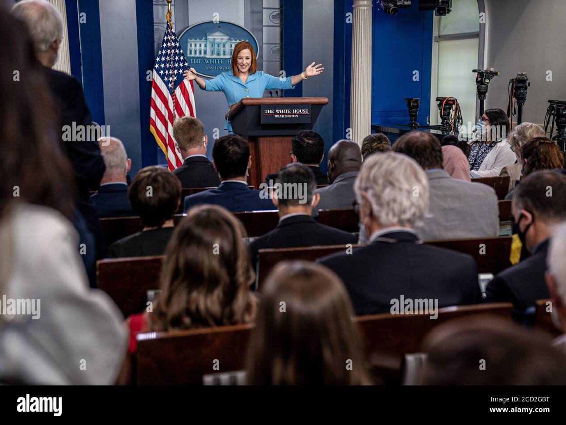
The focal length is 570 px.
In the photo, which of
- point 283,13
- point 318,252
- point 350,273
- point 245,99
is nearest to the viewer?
point 350,273

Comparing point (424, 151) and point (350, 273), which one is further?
point (424, 151)

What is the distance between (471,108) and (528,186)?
9.67m

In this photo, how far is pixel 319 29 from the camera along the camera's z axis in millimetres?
8390

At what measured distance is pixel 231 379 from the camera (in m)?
1.40

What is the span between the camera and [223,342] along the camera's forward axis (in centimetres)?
148

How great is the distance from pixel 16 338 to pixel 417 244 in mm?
1439

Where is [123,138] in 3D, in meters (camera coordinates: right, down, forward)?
(-2.20, -1.02, 7.91)

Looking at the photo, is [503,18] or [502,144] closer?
[502,144]

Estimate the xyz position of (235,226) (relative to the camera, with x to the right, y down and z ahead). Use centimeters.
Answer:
(-14, 4, 167)

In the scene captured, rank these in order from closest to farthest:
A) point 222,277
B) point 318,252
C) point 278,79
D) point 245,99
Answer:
point 222,277 → point 318,252 → point 245,99 → point 278,79

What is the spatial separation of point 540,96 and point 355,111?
3.05 meters

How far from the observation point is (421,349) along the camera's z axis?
1.63m

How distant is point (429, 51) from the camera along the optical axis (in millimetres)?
11218

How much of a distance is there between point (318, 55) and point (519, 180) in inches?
201

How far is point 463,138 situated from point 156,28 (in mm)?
4784

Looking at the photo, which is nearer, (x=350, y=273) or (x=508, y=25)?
(x=350, y=273)

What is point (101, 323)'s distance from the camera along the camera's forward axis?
822 millimetres

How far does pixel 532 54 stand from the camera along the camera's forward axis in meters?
9.09

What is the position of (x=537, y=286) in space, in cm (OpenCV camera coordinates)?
(84, 25, 190)

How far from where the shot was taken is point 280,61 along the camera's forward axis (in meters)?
8.61

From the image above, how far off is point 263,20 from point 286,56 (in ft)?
2.06

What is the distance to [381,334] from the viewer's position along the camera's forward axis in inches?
62.2
